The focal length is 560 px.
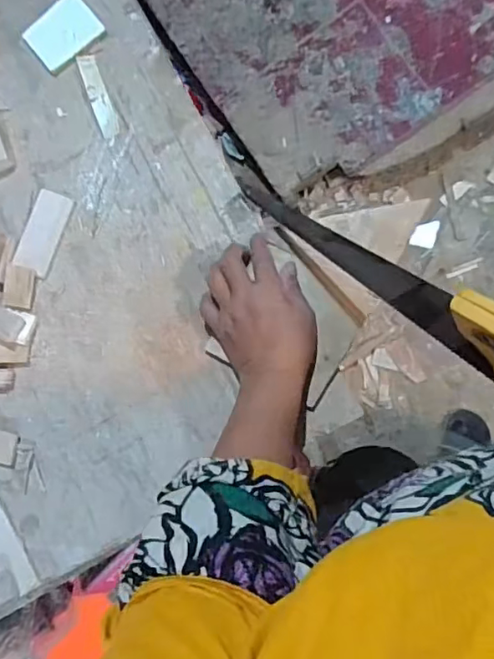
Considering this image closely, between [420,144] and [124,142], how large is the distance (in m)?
0.72

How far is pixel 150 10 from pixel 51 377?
1002 mm

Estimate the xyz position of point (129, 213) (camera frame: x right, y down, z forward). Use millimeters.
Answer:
(-120, -119, 583)

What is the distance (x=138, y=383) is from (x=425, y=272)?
2.657ft

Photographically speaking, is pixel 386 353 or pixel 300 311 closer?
pixel 300 311

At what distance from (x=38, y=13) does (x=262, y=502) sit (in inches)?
22.62

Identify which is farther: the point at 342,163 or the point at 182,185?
the point at 342,163

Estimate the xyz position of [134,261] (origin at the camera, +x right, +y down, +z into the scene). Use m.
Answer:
(-0.114, -0.070, 0.576)

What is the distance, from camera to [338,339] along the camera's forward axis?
524mm

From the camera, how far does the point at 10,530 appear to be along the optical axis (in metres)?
0.57

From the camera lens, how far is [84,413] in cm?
57.1

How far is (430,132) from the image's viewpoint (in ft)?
3.62

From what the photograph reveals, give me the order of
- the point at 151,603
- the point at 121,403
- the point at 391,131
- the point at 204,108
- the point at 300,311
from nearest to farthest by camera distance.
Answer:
the point at 151,603 → the point at 300,311 → the point at 121,403 → the point at 391,131 → the point at 204,108

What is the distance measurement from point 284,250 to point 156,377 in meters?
0.18

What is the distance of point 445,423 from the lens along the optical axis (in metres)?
1.14

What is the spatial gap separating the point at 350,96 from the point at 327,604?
108.6cm

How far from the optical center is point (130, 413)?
56.1 centimetres

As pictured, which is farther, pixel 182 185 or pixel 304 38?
pixel 304 38

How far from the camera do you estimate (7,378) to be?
1.920 ft

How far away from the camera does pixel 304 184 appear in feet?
3.92

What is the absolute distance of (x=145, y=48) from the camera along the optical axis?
0.60 metres

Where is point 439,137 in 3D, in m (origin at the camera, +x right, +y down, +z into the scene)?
(0.379, -0.379, 1.110)

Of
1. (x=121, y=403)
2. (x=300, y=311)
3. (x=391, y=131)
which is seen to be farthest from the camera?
(x=391, y=131)
